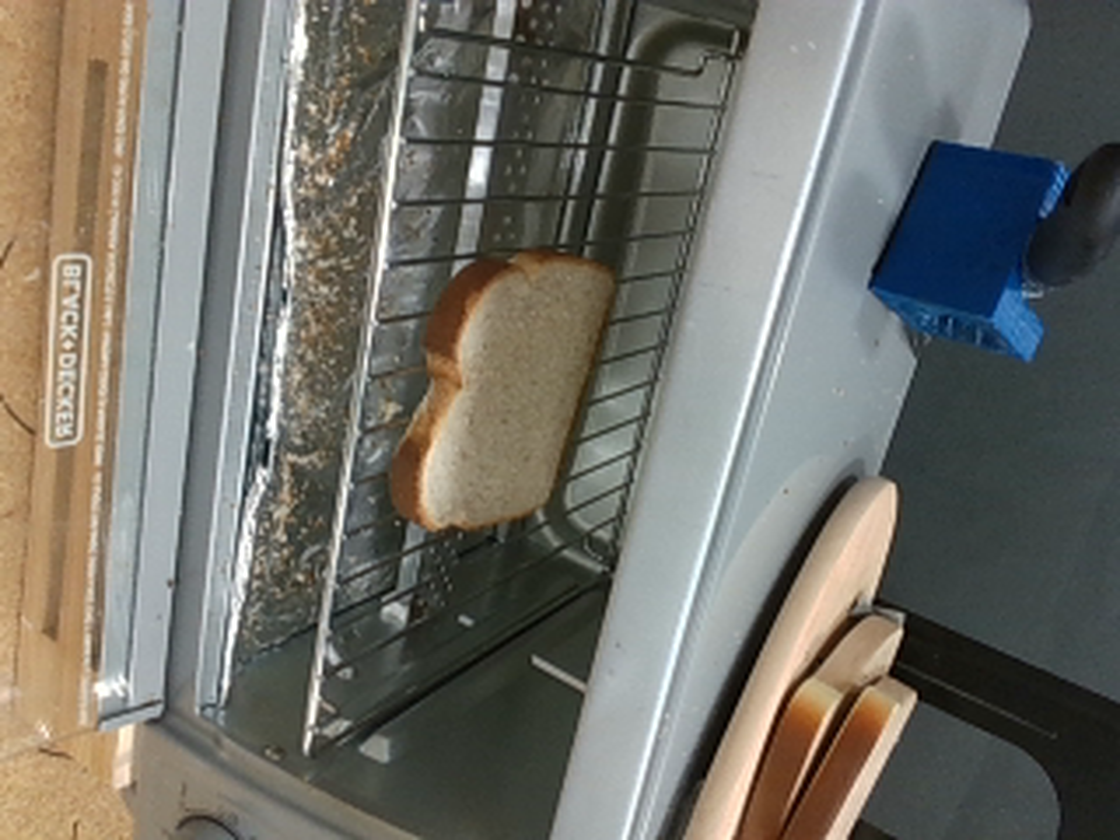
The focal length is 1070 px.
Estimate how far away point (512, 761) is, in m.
0.398
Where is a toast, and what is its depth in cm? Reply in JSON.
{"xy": [491, 386], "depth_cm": 35.9}
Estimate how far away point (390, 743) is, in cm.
39.4
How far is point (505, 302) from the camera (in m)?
0.349
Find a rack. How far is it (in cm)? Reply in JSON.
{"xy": [596, 211], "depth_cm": 48.6}
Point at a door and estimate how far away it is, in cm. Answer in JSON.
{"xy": [127, 386], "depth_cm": 33.4}
